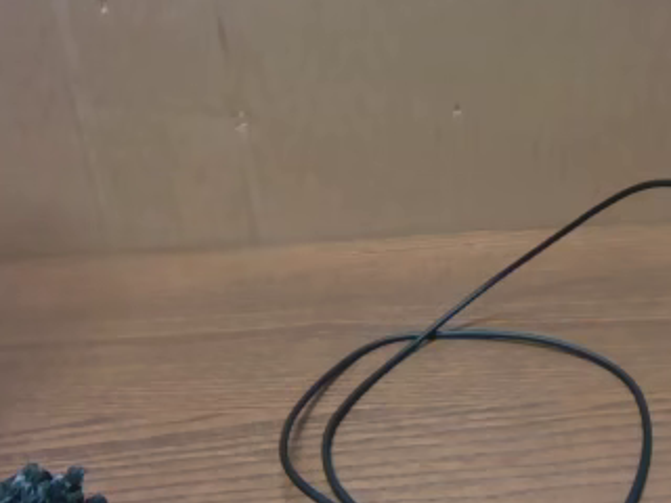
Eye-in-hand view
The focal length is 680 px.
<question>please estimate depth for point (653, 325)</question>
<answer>44.8 centimetres.</answer>
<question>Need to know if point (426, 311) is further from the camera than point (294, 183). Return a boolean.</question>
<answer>False</answer>
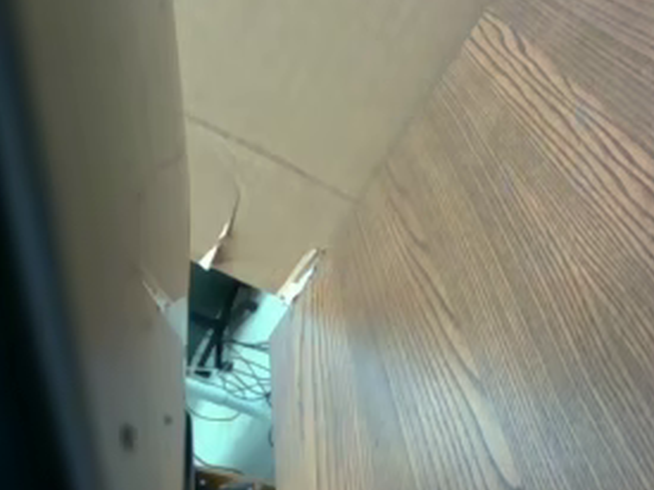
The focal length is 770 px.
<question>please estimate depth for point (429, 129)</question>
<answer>75.3 centimetres.</answer>
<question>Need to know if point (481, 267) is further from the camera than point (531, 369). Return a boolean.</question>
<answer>True</answer>
